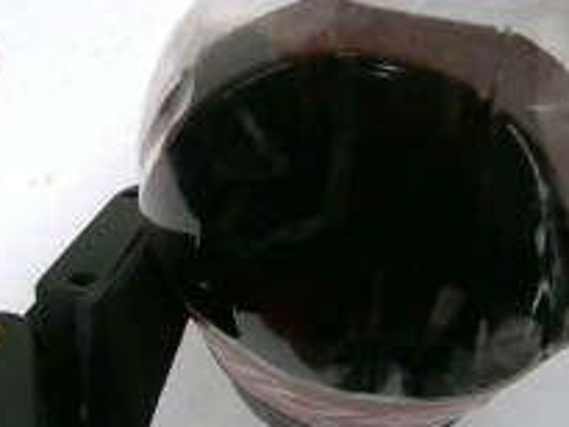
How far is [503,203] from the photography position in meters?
0.068

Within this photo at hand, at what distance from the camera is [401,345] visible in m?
0.073

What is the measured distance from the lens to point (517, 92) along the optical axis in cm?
6.8

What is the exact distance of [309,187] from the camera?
70 millimetres

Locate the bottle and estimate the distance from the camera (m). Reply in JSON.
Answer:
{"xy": [370, 242], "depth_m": 0.069}

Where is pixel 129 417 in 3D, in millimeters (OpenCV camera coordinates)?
(-21, 27, 82)

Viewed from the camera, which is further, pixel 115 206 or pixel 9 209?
pixel 9 209

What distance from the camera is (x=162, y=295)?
0.312 feet

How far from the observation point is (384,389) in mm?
76

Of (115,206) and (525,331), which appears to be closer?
(525,331)

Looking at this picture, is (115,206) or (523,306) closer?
(523,306)

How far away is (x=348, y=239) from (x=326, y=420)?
1.62 inches

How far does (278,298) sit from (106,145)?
0.188 metres

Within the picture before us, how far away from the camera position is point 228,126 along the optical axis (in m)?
0.073

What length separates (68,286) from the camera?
7.7 cm

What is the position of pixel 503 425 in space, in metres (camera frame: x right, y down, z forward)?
(0.072, 0.070, 0.193)

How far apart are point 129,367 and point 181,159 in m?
0.029
